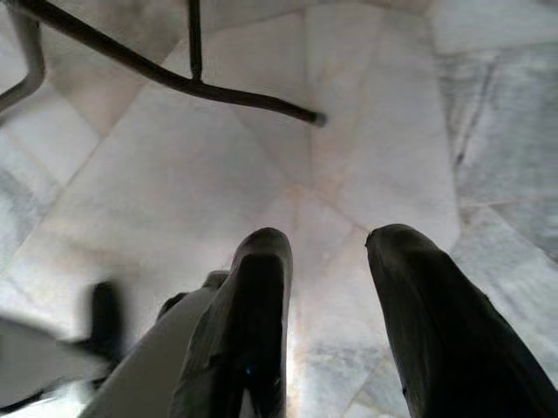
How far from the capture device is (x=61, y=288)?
24.95 inches

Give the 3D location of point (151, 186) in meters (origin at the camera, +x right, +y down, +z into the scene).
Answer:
(-0.235, -0.032, 0.646)

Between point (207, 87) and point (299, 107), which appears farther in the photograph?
point (299, 107)

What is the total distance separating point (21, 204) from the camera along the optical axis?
64.7cm

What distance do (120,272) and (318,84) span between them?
501mm

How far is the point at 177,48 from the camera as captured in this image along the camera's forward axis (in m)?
0.660

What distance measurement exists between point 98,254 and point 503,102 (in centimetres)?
80.1

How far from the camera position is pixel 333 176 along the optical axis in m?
0.645

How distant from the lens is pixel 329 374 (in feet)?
2.031

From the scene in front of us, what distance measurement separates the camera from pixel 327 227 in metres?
0.638

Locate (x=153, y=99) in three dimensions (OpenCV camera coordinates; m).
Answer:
(-0.236, -0.195, 0.656)

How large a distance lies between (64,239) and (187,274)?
23.5 cm

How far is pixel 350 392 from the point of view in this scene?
2.019 feet

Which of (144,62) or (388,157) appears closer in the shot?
(144,62)

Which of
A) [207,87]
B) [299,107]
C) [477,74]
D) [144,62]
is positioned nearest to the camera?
[144,62]

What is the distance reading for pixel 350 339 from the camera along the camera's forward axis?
62.3cm

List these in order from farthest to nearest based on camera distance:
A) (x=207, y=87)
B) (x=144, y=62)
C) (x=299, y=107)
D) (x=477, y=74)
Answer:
(x=477, y=74) → (x=299, y=107) → (x=207, y=87) → (x=144, y=62)

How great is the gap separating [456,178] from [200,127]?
1.580ft

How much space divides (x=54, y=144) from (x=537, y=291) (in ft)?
3.024

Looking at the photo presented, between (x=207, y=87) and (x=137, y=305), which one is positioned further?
(x=137, y=305)

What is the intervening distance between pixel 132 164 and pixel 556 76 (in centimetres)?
81.3

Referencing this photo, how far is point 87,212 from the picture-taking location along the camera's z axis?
644 millimetres

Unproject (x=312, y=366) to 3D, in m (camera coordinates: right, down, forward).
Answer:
(0.059, 0.288, 0.621)
